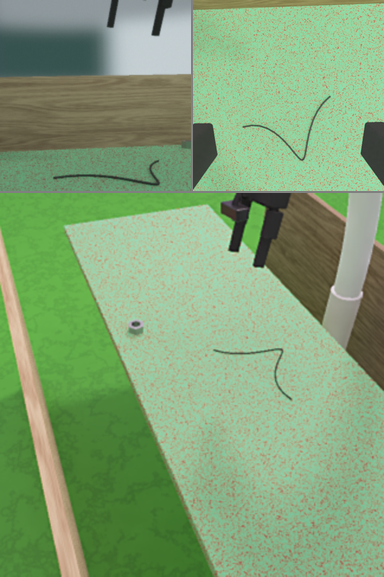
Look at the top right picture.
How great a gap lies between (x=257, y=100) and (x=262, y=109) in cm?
2.8

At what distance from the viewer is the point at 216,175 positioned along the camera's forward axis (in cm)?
41.1

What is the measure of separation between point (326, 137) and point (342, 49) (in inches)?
8.72

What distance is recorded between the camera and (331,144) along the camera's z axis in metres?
0.360

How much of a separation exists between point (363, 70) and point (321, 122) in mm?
161

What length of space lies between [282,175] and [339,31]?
0.395m

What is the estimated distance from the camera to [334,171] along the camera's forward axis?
0.359 metres

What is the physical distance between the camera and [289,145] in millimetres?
378

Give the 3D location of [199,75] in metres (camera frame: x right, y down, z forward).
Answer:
(-0.258, -0.057, 0.422)

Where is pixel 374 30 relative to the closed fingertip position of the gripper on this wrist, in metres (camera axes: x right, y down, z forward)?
(0.205, -0.182, 0.257)

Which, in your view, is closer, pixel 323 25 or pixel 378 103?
pixel 378 103

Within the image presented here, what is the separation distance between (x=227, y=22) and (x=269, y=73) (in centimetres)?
19.1

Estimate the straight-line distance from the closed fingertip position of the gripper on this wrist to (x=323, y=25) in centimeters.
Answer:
35.3

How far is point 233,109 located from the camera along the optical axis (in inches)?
15.91

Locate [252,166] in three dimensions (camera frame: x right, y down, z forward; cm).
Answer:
(-9.7, 19.3, 39.3)

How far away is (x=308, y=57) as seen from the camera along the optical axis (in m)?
0.372

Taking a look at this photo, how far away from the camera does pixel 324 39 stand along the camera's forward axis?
14.38 inches

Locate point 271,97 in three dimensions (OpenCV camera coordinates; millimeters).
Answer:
(-45, 5, 386)

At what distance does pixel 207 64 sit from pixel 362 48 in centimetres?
41.5

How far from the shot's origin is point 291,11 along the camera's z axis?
380 mm

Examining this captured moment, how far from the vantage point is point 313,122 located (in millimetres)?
368
